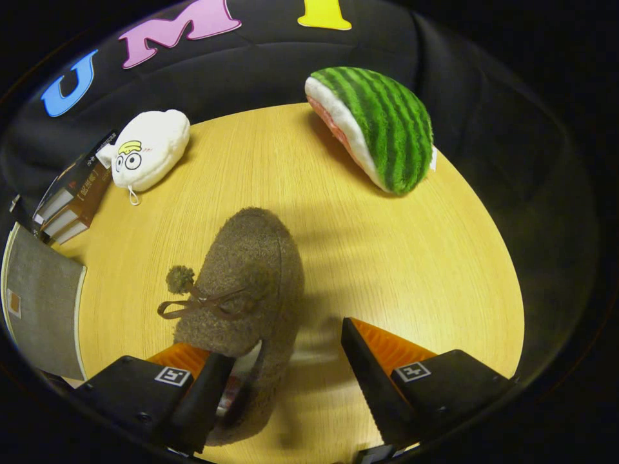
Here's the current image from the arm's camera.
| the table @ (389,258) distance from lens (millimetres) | 190 |
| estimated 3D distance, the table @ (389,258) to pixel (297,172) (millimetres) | 170 |
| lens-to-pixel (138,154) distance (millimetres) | 230 |
